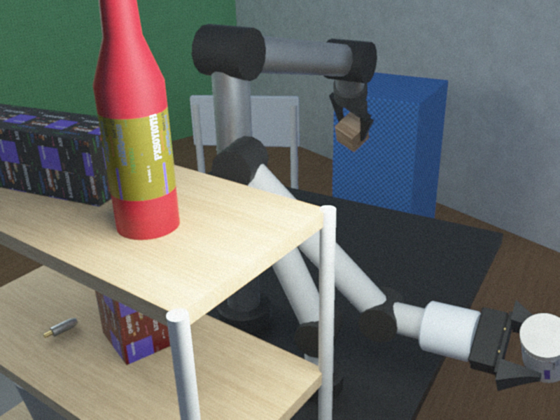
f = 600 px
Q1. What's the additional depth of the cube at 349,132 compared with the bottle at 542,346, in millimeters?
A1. 607

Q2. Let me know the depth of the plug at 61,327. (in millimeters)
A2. 753

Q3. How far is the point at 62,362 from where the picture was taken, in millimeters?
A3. 710

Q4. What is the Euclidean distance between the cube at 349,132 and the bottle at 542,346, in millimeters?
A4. 718

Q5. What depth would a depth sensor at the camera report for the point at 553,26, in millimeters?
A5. 2552

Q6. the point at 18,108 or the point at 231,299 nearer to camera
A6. point at 18,108

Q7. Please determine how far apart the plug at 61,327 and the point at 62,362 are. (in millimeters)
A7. 56

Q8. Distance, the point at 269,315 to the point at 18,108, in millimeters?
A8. 602

